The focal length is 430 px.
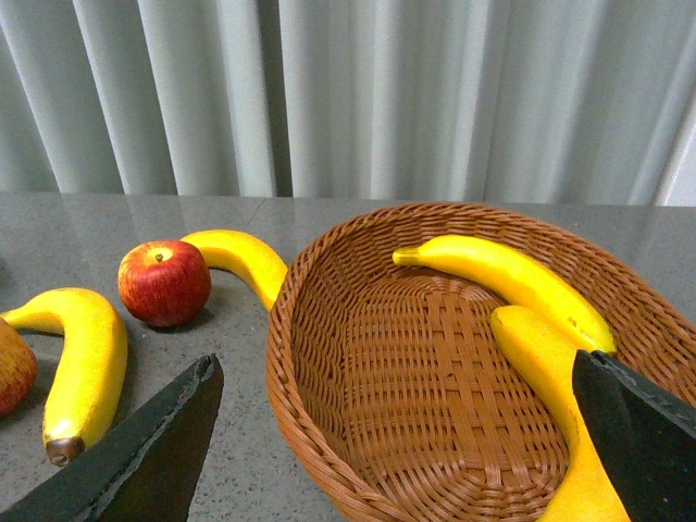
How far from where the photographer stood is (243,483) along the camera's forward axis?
24.4cm

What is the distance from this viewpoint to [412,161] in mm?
637

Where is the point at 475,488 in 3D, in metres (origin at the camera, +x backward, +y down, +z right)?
(-0.230, 0.119, 0.068)

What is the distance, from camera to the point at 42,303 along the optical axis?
0.341 metres

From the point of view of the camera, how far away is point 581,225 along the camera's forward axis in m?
0.554

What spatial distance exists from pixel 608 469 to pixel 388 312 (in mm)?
273

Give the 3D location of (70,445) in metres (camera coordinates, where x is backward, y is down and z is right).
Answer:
(-0.230, 0.096, -0.149)

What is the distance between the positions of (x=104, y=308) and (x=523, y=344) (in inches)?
12.00

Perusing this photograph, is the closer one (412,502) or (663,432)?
(663,432)

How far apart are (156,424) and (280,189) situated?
59.4cm

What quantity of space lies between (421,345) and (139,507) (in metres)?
0.275

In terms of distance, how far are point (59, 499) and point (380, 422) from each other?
8.75 inches

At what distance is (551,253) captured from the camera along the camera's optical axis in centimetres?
37.4

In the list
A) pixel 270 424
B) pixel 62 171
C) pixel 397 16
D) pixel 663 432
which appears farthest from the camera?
pixel 62 171

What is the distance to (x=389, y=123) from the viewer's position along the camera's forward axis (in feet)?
1.930

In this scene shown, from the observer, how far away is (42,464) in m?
0.254

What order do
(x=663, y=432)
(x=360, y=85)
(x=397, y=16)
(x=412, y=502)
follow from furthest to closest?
(x=360, y=85) → (x=397, y=16) → (x=412, y=502) → (x=663, y=432)

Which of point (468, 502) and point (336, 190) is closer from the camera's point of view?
point (468, 502)

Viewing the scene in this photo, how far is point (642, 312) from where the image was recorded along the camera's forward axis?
28.8 centimetres

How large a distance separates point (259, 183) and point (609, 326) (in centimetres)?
48.6

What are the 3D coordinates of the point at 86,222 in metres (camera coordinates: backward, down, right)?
(-0.557, -0.057, -0.341)

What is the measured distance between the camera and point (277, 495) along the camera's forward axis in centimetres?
23.8

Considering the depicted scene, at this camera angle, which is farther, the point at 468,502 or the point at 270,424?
the point at 270,424
